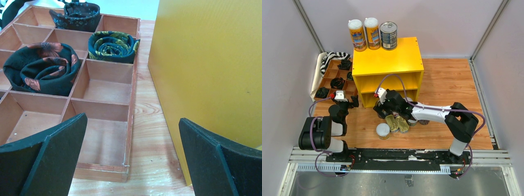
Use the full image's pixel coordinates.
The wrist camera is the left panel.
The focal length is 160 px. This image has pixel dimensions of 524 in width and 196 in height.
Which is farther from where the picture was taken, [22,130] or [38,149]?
[22,130]

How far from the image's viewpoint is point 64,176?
0.346 feet

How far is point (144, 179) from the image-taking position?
0.675ft

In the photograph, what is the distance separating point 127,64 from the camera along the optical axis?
273 mm

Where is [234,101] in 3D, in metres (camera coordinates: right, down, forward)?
(0.075, 0.001, 0.117)

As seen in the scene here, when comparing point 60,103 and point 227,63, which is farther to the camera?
point 60,103

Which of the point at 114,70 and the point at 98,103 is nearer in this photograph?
the point at 98,103

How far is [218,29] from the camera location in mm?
129

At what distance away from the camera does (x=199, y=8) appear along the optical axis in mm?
151

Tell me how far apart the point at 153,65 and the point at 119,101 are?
95 millimetres

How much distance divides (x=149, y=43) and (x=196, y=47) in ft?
0.827

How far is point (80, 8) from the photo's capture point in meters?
0.358

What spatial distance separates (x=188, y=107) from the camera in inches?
7.26

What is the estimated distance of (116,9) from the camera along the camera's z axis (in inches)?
18.36

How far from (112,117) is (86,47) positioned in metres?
0.184

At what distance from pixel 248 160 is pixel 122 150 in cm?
18.2

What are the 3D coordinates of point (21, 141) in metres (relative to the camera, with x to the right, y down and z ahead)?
(-0.058, 0.022, 0.081)
